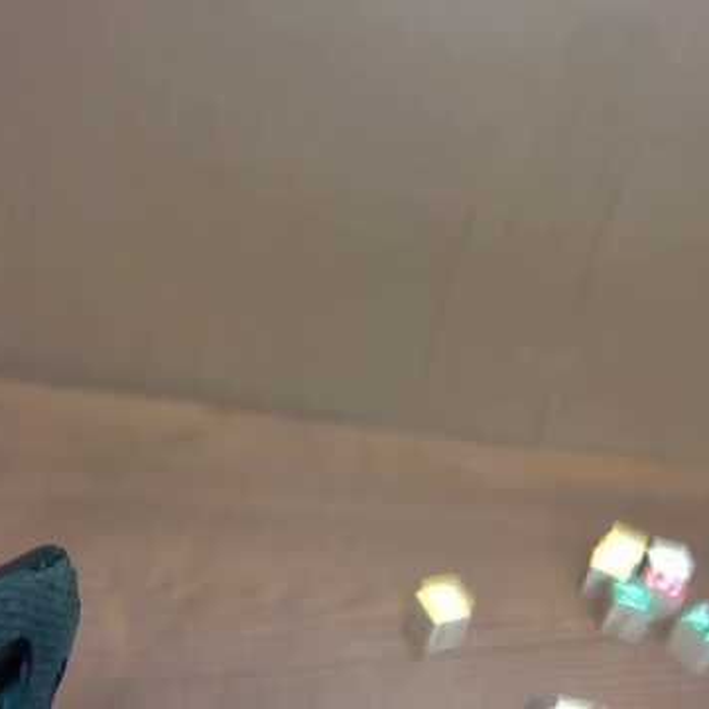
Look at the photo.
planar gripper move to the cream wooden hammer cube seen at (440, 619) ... right by 1 inch, down by 11 inches
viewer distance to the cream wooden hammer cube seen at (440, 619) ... 17 inches
